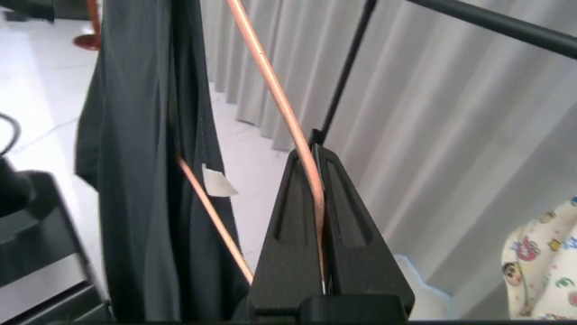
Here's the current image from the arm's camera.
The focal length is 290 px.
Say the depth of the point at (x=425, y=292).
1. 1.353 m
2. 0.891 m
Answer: 1
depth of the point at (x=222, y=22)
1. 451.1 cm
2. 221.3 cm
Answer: 2
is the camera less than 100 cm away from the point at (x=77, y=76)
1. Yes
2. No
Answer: 2
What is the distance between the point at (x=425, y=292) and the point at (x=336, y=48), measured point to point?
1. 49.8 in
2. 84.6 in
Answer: 1
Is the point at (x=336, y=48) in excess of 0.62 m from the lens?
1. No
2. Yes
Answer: 2
